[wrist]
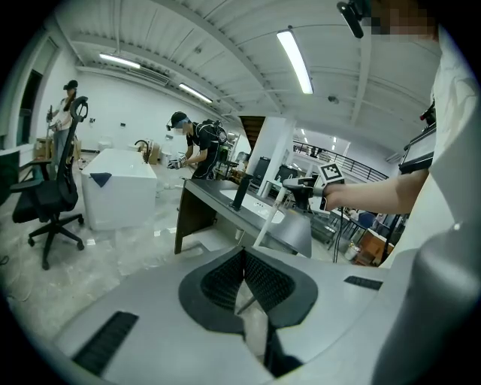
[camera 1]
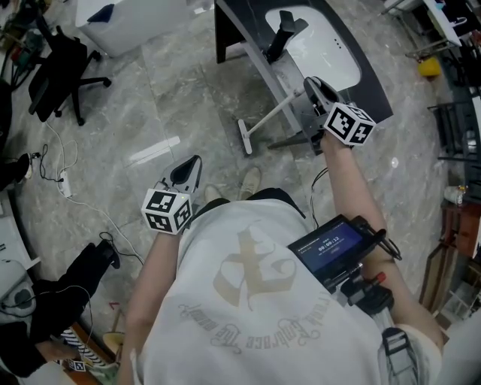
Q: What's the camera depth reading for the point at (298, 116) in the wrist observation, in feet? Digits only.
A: 8.4
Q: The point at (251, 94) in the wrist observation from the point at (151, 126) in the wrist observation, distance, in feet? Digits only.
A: 10.7
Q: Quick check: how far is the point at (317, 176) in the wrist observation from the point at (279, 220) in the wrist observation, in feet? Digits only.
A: 1.2
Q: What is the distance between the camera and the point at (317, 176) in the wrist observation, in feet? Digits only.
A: 1.0
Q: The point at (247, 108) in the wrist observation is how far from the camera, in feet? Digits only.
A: 11.3
